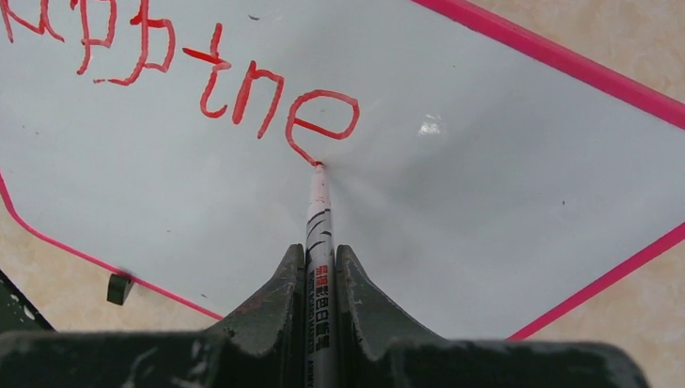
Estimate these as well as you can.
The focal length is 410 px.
Prompt: Checking: how far is the white marker @ 318,241 from my camera right now?
Response: approx. 0.139 m

Prompt: Say how far the white marker @ 318,241 is from pixel 115,85.
Response: approx. 0.134 m

Prompt: Depth estimate for pixel 565,162, please.
Response: approx. 0.155 m

Prompt: Depth of pixel 408,178 from the viewer?
Response: approx. 0.180 m

